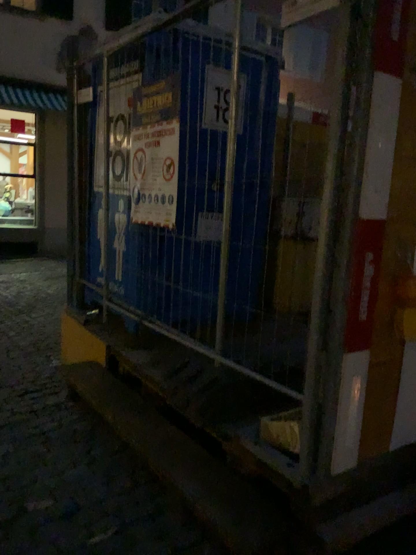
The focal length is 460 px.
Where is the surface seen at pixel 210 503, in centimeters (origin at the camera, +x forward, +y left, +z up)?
(195, -1, -98)

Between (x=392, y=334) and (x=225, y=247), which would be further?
(x=225, y=247)

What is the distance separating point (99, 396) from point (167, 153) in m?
1.56

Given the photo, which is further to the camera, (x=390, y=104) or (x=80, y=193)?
(x=80, y=193)

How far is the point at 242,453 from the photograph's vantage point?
7.33 feet

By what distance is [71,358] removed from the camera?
3.82 metres

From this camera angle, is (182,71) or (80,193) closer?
(182,71)

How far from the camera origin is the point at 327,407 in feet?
5.87

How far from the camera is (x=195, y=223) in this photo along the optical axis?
2.56m

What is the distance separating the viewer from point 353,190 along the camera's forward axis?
1643 mm

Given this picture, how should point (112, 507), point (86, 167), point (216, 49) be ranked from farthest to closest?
point (86, 167) → point (216, 49) → point (112, 507)

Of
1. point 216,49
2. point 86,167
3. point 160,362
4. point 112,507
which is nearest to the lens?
point 112,507

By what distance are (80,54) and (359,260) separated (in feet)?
10.5

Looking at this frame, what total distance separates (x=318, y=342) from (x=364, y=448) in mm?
572

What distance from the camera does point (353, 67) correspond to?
5.21 ft

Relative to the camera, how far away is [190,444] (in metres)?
2.40

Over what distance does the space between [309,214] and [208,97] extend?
146 cm

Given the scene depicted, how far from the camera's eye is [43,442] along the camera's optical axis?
280 centimetres

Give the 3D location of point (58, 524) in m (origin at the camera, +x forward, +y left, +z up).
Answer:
(2.05, 0.66, -1.13)

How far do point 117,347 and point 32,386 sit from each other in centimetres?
88

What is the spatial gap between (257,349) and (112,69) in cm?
241

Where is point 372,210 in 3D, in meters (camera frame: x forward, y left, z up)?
(1.70, -0.61, 0.23)

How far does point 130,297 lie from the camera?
3477 millimetres
